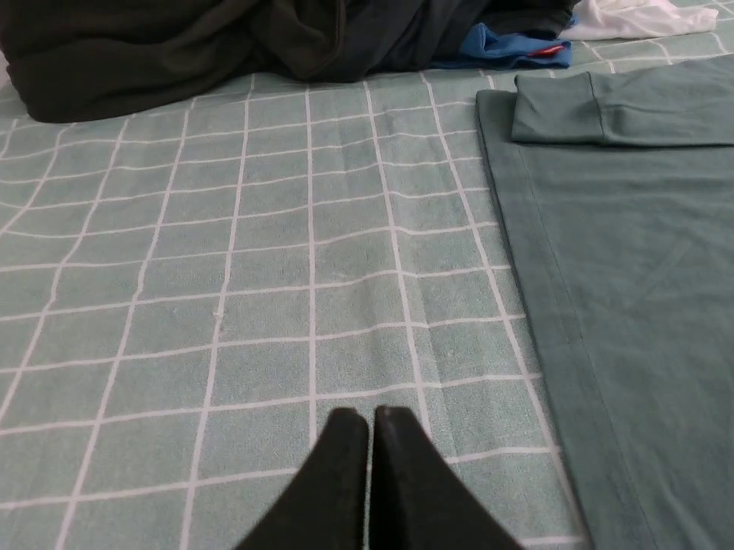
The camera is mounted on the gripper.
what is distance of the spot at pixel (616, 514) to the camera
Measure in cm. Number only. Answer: 24.5
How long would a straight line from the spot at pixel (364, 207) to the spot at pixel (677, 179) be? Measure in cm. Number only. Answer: 18.5
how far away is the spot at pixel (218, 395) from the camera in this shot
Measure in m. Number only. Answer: 0.308
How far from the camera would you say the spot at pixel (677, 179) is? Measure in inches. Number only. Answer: 16.3
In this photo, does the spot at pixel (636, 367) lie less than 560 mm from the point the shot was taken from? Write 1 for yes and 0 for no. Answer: 1
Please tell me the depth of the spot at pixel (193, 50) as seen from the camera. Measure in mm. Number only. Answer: 556
